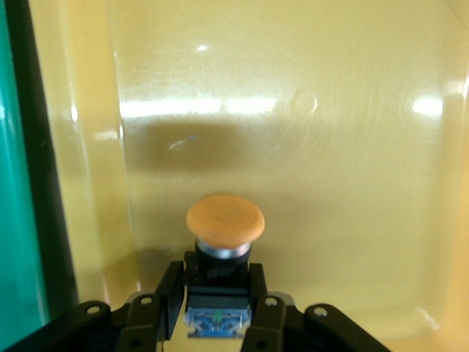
* **required jaw opening for the yellow button:** 1.5 inches.
* **depth order the yellow button vs the yellow tray - farther:** The yellow tray.
